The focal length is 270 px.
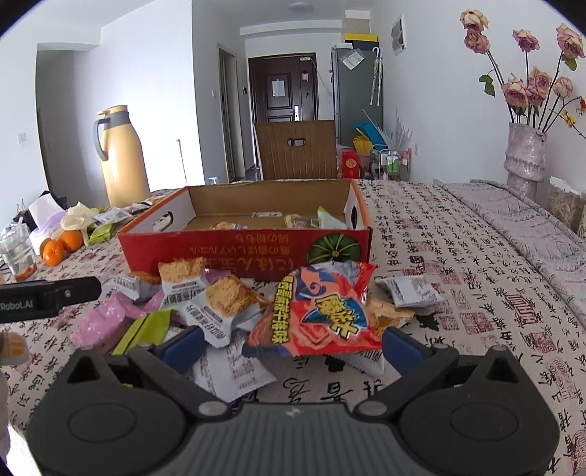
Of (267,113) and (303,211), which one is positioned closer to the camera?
(303,211)

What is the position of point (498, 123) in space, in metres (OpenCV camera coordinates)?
(0.805, -0.554, 0.735)

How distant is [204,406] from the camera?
5.6 centimetres

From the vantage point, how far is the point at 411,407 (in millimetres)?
53

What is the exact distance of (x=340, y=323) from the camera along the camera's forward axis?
191 mm

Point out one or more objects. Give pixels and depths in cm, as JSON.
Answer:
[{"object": "red chip bag", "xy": [318, 315], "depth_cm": 20.5}, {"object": "box wall", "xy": [241, 253], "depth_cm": 30.8}]

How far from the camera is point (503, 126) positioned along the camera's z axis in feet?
2.311

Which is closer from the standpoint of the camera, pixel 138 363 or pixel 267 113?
pixel 138 363

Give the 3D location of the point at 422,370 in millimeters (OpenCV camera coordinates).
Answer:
(38, 31, 70)

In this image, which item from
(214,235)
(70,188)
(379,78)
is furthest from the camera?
(70,188)

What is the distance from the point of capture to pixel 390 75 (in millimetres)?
2111

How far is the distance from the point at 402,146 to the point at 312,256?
2248 mm

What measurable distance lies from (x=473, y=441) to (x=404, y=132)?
2.435 meters

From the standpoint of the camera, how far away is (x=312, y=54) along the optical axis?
12.036 ft

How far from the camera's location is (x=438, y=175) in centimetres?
141.2

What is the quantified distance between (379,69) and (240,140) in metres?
2.337

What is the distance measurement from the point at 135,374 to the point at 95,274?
1.334 feet

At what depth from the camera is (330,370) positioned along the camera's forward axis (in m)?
0.213
